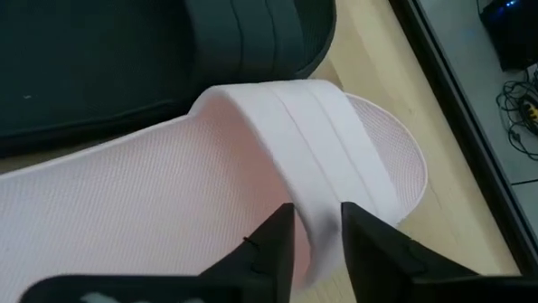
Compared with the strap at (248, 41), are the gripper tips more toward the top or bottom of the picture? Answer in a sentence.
The gripper tips are closer to the bottom edge than the strap at (248, 41).
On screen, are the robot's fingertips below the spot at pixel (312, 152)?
Yes.
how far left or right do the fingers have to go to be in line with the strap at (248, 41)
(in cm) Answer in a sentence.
My estimate is 2.9 cm left.
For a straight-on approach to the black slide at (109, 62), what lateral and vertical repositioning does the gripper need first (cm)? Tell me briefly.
About 9.2 cm left and 5.3 cm up.
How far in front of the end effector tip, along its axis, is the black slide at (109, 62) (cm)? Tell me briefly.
About 4.4 cm.
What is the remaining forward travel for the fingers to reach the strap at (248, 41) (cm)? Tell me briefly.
4.8 cm along the approach axis.
